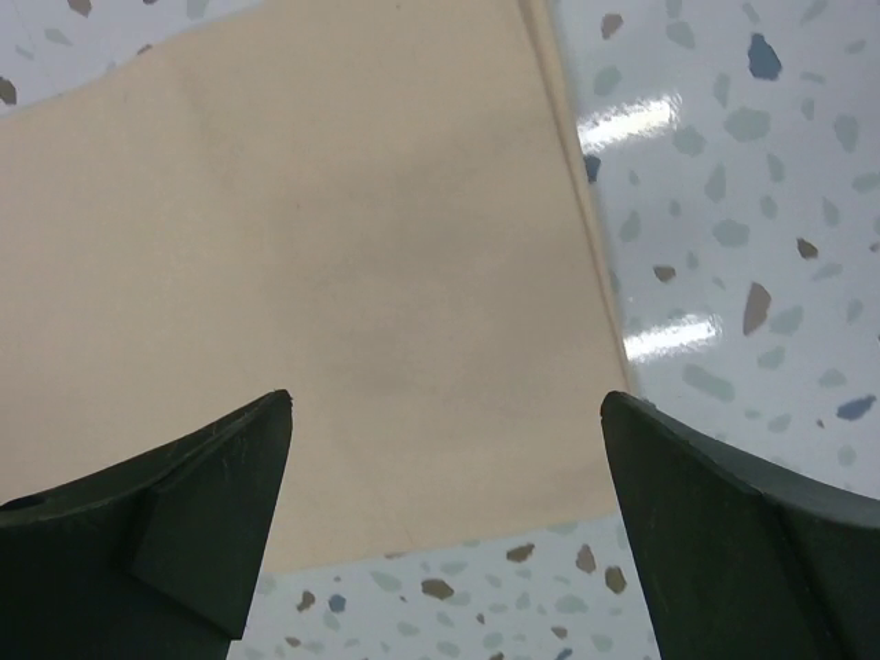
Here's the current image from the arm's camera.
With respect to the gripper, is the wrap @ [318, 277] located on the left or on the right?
Left.

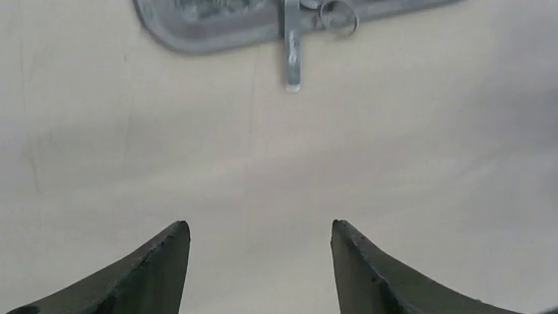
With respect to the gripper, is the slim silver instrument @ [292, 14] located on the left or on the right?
Right.

